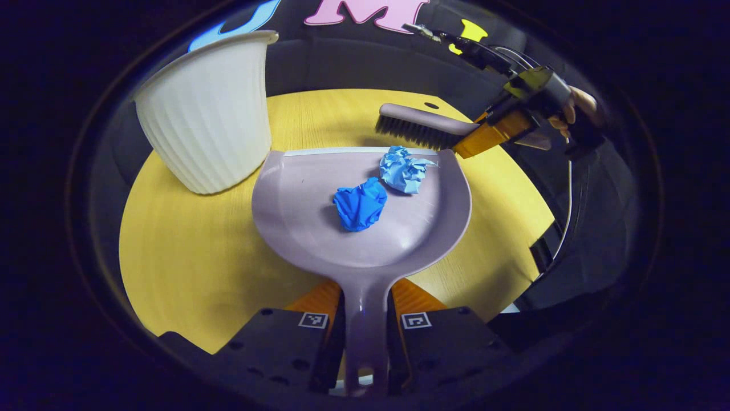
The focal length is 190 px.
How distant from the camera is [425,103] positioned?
477 mm

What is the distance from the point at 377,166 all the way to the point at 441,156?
0.253 ft

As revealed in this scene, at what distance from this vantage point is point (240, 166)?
18.6cm

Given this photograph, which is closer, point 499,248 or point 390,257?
point 390,257

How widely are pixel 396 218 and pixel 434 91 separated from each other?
2.168 feet

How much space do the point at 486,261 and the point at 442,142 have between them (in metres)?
0.185

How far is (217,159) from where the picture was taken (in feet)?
0.489

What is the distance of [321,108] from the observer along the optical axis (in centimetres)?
35.6

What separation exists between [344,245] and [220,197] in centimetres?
19.1

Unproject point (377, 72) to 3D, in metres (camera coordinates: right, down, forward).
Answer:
(0.041, -0.469, 0.406)

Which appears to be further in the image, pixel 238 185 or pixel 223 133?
pixel 238 185

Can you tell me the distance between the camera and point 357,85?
0.448 m

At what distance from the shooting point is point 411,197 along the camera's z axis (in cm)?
17.5

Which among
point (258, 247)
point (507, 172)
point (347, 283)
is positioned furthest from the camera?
point (507, 172)

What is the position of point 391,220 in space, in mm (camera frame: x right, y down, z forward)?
(25, 11, 164)

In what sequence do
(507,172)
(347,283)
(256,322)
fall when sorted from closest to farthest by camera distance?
(256,322) < (347,283) < (507,172)

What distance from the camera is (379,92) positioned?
1.542ft

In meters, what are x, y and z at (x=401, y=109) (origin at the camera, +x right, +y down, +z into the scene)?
(0.046, -0.141, 0.195)

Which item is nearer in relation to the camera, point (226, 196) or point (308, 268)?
point (308, 268)

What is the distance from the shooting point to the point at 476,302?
157 mm

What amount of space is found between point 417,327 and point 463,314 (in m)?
0.026

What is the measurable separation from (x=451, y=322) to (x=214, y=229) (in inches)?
9.73

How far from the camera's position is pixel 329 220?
16.4 cm
